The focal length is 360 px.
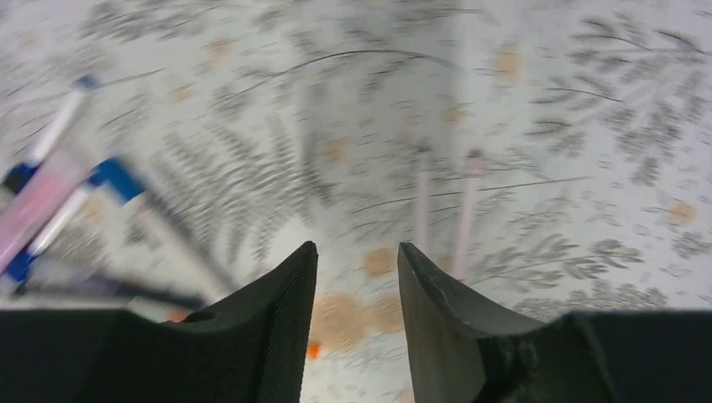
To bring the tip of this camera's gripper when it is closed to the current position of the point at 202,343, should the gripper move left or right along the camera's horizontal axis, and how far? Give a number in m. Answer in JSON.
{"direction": "left", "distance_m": 0.019}

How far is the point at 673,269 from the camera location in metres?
0.229

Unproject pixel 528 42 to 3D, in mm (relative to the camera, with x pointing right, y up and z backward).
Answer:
(99, 95, -211)

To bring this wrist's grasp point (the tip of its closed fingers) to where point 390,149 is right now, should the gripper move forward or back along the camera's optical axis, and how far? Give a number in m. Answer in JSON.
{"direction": "forward", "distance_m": 0.082}

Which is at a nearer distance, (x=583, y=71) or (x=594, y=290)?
(x=583, y=71)

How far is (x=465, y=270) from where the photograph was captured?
9.54 inches

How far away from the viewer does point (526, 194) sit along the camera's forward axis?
0.229 metres

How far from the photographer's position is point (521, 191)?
22.8 centimetres

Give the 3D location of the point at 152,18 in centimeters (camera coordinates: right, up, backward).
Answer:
(-13.2, 12.0, -22.9)

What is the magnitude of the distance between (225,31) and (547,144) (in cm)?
21.2

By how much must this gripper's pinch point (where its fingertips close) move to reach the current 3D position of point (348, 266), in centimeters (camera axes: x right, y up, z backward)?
(-0.6, -2.4, -10.1)

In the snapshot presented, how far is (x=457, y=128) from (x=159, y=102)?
195mm

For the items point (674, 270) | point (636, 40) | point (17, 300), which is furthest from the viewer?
point (17, 300)

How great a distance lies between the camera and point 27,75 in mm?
245

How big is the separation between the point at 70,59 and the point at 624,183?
0.367m

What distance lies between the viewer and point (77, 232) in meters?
0.266

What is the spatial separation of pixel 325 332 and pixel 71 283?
197mm

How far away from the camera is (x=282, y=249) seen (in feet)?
0.828

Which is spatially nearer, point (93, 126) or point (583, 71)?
point (583, 71)

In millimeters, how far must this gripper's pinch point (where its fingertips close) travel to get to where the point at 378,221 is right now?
93

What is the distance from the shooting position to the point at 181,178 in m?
0.249

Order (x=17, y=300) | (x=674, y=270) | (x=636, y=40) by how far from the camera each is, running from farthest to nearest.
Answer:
(x=17, y=300) > (x=674, y=270) > (x=636, y=40)

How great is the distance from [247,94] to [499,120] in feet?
0.522

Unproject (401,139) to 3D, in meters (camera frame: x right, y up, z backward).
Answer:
(0.027, 0.041, -0.229)

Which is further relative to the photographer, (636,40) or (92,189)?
(92,189)

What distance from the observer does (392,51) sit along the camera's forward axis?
0.719ft

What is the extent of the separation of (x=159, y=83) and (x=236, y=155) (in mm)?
68
